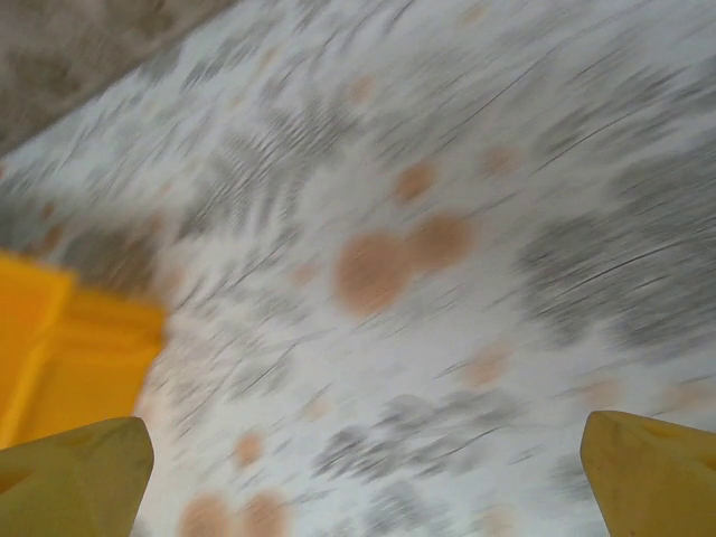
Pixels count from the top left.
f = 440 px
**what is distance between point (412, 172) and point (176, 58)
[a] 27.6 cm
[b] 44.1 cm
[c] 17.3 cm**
a

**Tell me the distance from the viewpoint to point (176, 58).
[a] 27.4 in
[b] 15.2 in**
b

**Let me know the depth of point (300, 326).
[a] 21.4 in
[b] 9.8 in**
b

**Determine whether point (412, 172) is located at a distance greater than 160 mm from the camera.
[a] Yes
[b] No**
a

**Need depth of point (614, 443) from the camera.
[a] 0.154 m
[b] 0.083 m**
b

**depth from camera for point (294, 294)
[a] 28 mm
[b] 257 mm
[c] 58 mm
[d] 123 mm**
b

